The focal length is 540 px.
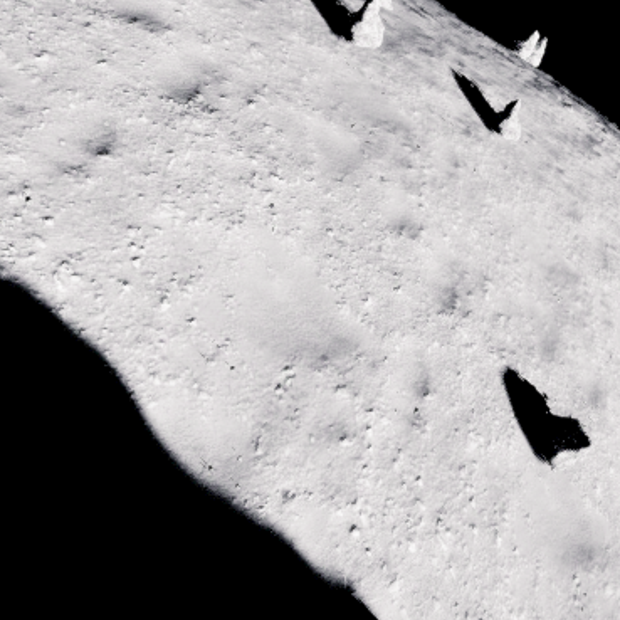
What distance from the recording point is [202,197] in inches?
207

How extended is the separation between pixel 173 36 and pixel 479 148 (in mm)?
5973

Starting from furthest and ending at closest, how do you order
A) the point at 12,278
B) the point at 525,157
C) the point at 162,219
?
1. the point at 525,157
2. the point at 162,219
3. the point at 12,278

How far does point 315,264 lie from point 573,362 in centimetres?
490

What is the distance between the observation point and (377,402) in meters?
5.60

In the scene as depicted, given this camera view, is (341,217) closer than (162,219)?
No

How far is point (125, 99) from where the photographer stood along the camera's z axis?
17.1 ft

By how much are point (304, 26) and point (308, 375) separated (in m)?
5.76

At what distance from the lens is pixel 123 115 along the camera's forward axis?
5.11m

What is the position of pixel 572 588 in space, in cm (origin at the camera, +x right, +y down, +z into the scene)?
(284, 295, 631)

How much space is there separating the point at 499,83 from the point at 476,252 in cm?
709

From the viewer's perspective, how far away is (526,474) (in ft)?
21.6

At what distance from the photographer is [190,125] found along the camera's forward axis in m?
5.58

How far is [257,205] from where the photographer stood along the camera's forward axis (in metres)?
5.64

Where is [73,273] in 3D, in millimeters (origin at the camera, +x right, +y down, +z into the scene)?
(-1845, -309, 4209)

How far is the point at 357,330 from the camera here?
581cm

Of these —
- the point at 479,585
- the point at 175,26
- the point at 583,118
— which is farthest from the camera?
the point at 583,118

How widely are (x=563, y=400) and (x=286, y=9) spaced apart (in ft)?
23.3

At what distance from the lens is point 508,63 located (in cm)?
1533

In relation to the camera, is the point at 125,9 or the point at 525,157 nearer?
the point at 125,9

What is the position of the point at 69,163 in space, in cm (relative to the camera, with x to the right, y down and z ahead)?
(-209, -128, 455)

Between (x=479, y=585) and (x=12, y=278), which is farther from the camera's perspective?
(x=479, y=585)

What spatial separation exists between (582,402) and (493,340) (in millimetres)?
1969
